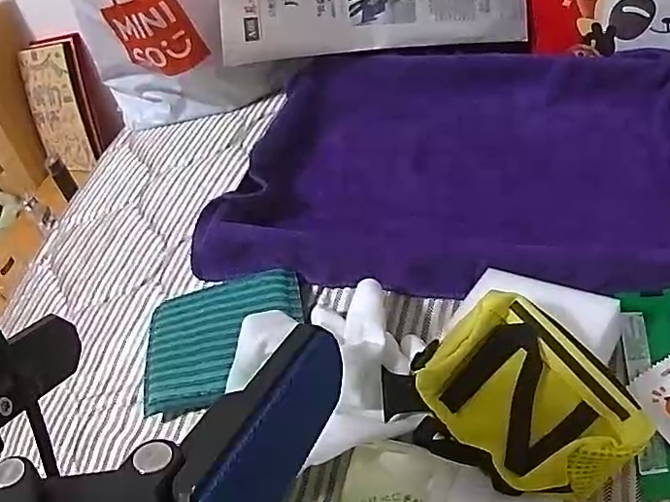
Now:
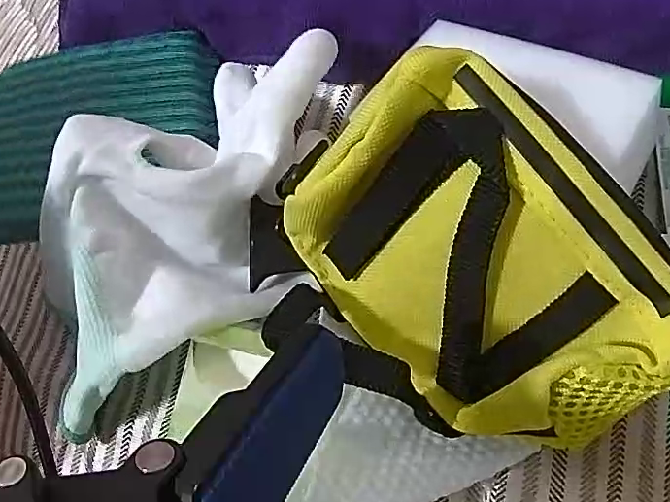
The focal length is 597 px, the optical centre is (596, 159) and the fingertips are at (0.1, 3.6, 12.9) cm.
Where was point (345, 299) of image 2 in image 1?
[453, 424]
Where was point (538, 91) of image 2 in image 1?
[553, 312]
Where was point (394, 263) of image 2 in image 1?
[480, 403]
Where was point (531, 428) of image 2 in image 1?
[556, 486]
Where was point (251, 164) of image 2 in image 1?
[372, 347]
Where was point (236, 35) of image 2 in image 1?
[336, 269]
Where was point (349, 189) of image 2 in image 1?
[456, 366]
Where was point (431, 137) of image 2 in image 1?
[500, 338]
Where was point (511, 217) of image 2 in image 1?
[543, 377]
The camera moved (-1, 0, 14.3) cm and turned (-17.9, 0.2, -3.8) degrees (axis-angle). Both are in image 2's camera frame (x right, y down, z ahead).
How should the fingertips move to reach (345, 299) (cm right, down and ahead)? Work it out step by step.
Same point in image 1: (453, 424)
Lens distortion: significant, but it mostly cancels in the depth
With the camera's turn undone = (453, 424) rotated by (17.9, -0.2, 3.8) degrees = (452, 213)
Parallax in x = 452 - 345 = 107 px
Pixels from centre = 452 - 596 = -144 px
Depth = (focal length × move right - pixels from centre × move ahead) / parallax = (597 × (-1) - (-144) × 14.3) / 107 = (-597 - (-2059.2)) / 107 = 1462.2 / 107 = 13.7 cm
Right of the camera ≈ -6.2 cm
Down from the camera ≈ 3.5 cm
From the fingertips = (right, down, depth) - fingertips = (-6.2, 3.5, 13.7) - (0.1, 3.6, 12.9) = (-6.3, -0.1, 0.8) cm
Between the fingers? no
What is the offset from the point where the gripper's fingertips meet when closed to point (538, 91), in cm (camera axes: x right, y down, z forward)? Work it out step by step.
Same point in image 1: (553, 312)
Lens distortion: too large to triangulate
Depth by eye ≈ 16.4 cm
Right of the camera = (x - centre x) × depth / focal length = (538 - 596) × 16.4 / 597 = -1.6 cm
Down from the camera = (y - centre y) × depth / focal length = (91 - 159) × 16.4 / 597 = -1.9 cm
From the fingertips = (right, down, depth) - fingertips = (-1.6, -1.9, 16.4) - (0.1, 3.6, 12.9) = (-1.7, -5.5, 3.5) cm
Between the fingers? no
